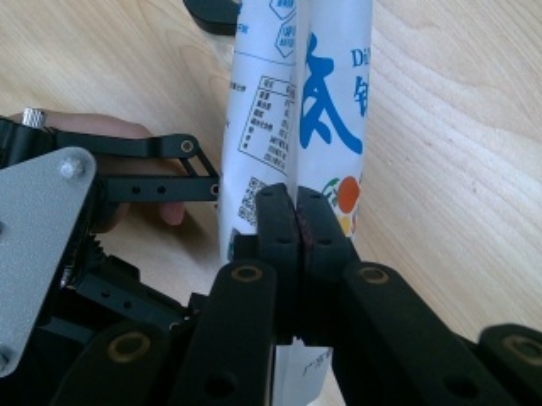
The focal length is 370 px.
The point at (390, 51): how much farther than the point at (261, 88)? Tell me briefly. The point at (390, 51) is farther by 11.5 cm.
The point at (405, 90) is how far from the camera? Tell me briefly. Maybe 24.3 cm.
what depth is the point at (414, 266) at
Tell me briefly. 24.8 cm from the camera.
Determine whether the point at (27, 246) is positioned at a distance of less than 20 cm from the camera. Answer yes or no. Yes
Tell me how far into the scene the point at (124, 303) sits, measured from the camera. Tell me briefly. It's roughly 15.8 cm from the lens.
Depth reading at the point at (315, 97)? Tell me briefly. Roughly 11.8 cm.
